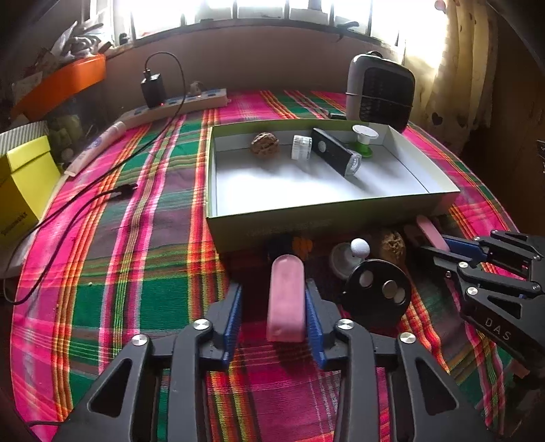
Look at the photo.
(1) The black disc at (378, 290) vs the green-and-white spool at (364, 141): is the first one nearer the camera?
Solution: Yes
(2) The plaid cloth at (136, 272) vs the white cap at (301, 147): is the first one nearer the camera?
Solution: Yes
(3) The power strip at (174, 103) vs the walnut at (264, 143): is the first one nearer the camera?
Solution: No
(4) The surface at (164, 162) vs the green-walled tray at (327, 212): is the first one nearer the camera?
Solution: No
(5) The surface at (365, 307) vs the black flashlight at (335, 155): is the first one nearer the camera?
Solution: Yes
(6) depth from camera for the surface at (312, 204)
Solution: About 12 centimeters
